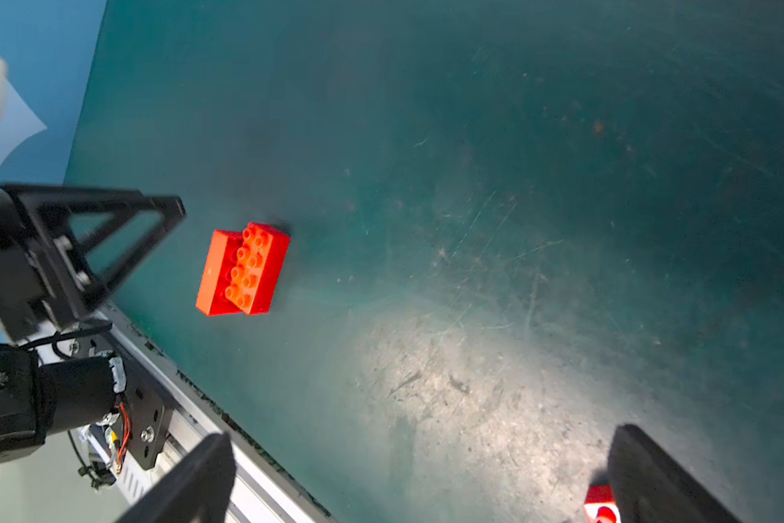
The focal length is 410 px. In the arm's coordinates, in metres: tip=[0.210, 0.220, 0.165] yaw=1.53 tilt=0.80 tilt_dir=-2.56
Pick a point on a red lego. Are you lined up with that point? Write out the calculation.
Red lego: pixel (245, 257)
Spot straight below the gripper: (541, 361)
Gap right in the image ~ -0.222 m
Gap up in the image ~ 0.062 m
Image right, in the arm's axes = (cos(yaw), sin(yaw)) = (cos(1.53), sin(1.53)) = (0.041, 0.999)
Image up, in the arm's axes = (-sin(yaw), cos(yaw)) = (-0.999, 0.041)
Move = gap right * image right + gap up * image up = -0.222 * (0.041, 0.999) + 0.062 * (-0.999, 0.041) = (-0.071, -0.219) m
Goal = tip + move = (0.210, 0.220) + (-0.071, -0.219) = (0.139, 0.001) m
Length of the move = sqrt((-0.071)**2 + (-0.219)**2) = 0.230 m
Lined up (within 0.02 m)? 0.230 >= 0.02, so no
